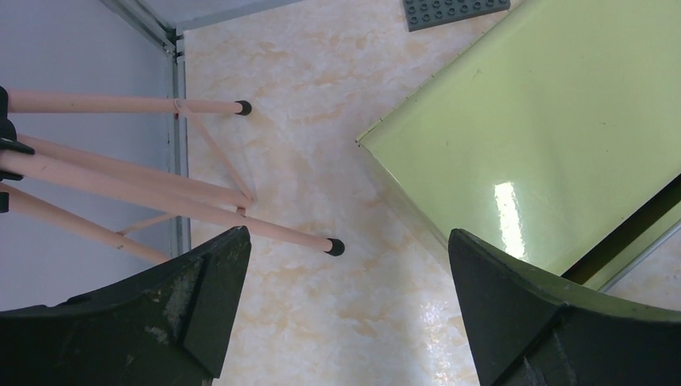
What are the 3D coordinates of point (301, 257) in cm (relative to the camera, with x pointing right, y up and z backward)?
(-5.4, -7.9, -42.3)

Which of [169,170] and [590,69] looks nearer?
[590,69]

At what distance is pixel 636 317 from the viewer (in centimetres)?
5.8

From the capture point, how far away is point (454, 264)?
0.139m

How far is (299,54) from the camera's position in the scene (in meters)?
0.480

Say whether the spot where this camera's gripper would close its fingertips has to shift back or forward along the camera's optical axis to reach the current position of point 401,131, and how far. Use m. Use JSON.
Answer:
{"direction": "forward", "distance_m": 0.074}

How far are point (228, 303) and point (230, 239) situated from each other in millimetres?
23

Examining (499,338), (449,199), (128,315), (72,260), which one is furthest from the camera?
(72,260)

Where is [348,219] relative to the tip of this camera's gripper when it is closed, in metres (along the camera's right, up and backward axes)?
(0.003, -0.013, -0.273)

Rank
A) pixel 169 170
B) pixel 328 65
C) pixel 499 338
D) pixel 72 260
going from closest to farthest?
pixel 499 338
pixel 72 260
pixel 328 65
pixel 169 170

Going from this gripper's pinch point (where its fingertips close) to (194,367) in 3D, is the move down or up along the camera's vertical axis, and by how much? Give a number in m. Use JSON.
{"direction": "down", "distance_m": 0.031}

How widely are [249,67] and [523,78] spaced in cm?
38.3

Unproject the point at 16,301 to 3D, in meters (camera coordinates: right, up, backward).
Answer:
(-0.286, -0.094, -0.299)

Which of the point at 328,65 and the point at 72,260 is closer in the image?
the point at 72,260

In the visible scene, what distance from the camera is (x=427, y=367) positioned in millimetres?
375

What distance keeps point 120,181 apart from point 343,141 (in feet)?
0.896

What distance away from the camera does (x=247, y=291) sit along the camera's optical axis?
42.7cm

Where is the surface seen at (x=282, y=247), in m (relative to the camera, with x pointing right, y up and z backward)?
(-0.079, -0.067, -0.430)

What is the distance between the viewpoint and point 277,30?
1.623 ft

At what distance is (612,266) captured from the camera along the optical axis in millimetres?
295

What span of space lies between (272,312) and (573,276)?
1.042 feet

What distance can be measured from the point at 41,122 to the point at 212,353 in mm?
387

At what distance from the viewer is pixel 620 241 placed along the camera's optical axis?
0.978ft

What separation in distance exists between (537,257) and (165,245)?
1.457 ft

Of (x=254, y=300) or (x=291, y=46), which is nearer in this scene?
(x=254, y=300)

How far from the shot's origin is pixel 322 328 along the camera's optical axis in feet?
1.320

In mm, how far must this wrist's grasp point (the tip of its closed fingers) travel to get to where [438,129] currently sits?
111
